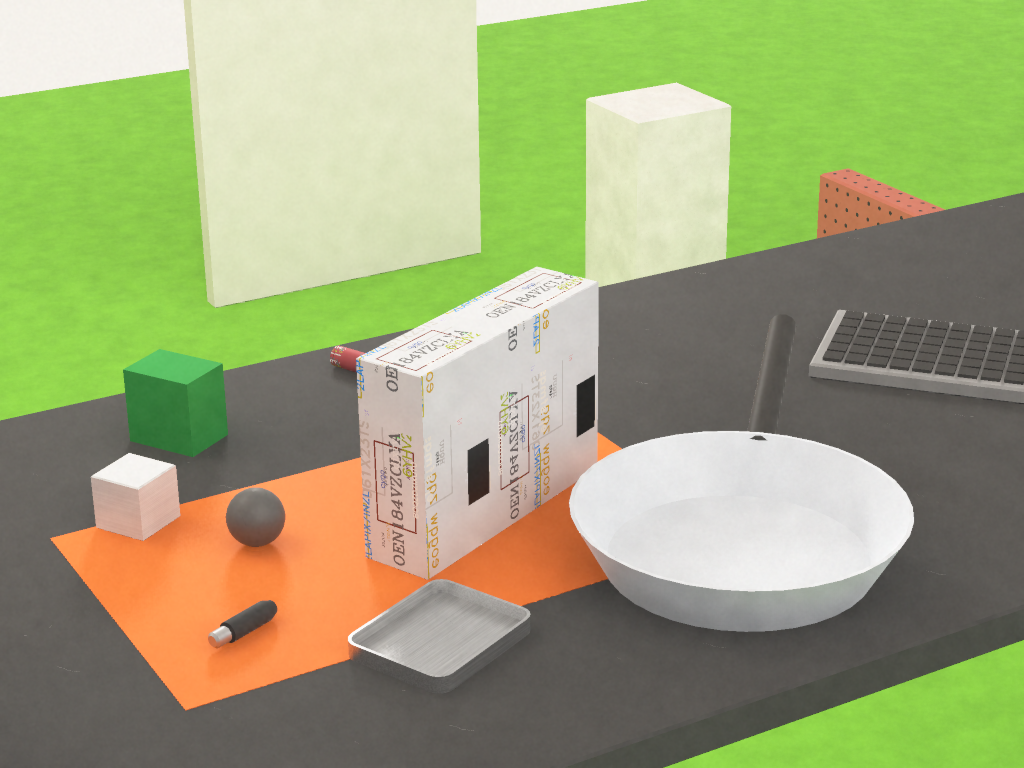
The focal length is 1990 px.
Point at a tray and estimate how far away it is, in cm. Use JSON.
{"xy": [439, 635], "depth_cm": 132.5}
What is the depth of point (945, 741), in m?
2.828
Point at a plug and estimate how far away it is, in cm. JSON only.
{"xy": [243, 623], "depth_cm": 132.4}
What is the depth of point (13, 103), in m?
5.828
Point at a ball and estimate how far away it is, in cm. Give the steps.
Location: (255, 517)
Edges: (256, 487), (256, 546)
Size in the image = 546 - 487 = 59 px
Actual size: about 4.2 cm
Depth = focal length * actual size / size in the image = 1990 * 4.2 / 59 = 141.7 cm
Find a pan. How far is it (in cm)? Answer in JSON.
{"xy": [742, 519], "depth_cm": 146.6}
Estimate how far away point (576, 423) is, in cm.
151.1
